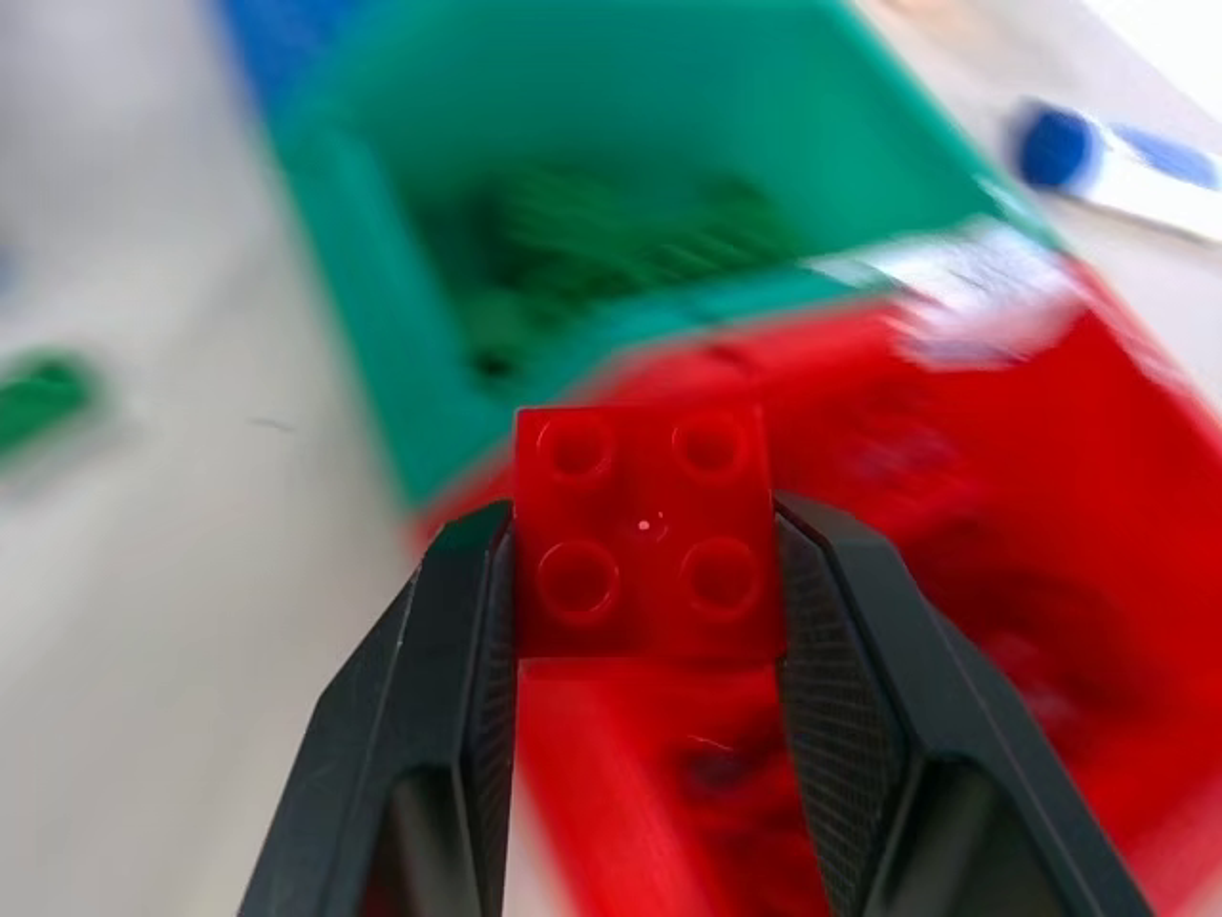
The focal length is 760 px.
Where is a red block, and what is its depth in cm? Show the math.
Position in the image: (642, 505)
Edges: (517, 536), (772, 530)
Span in the image = √((772 - 517)² + (536 - 530)²) = 255 px
Actual span ≈ 3.0 cm
Depth = focal length × actual span / span in the image = 760 × 3.0 / 255 = 8.9 cm
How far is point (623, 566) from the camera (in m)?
0.087
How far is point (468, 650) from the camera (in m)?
0.065
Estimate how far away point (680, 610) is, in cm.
8.5
